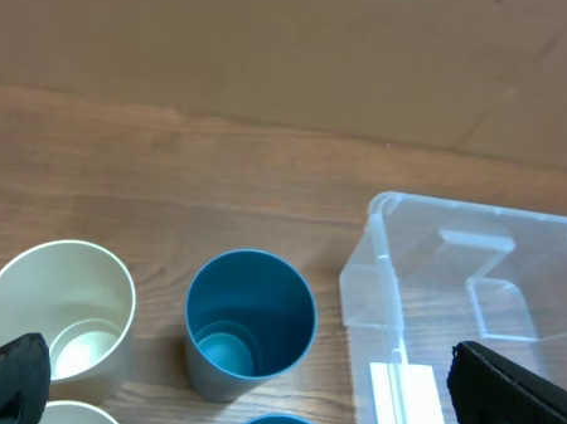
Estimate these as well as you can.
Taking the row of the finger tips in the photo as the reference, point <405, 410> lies below it.
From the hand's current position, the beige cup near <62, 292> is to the left.
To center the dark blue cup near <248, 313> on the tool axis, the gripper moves 0.4 cm left and 18.9 cm down.
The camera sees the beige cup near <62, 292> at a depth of 32.4 cm.
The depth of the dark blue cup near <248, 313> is 39.1 cm.
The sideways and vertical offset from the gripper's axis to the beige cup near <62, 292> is 15.1 cm left and 12.9 cm down.
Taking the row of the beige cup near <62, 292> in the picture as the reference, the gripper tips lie below it.
